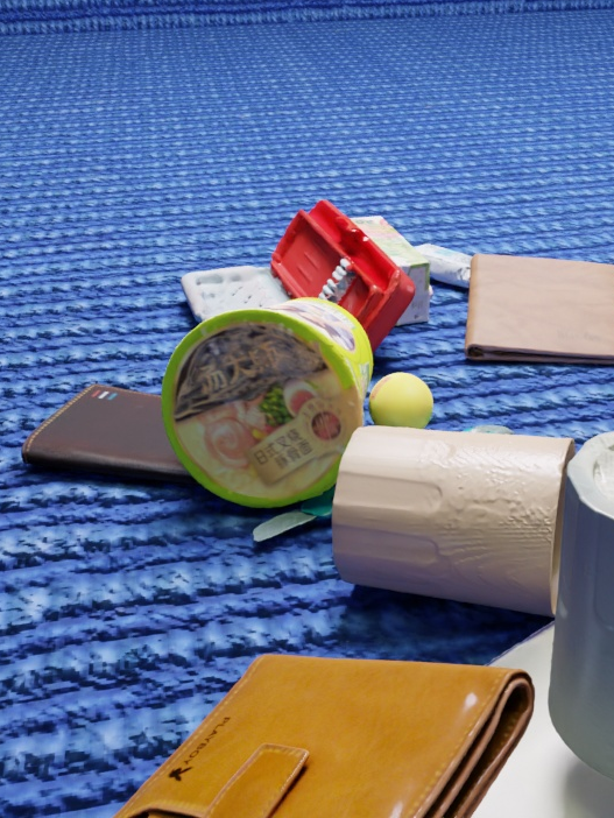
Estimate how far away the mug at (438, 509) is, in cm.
53.3
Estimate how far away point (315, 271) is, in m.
0.78
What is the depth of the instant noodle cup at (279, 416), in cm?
62.6
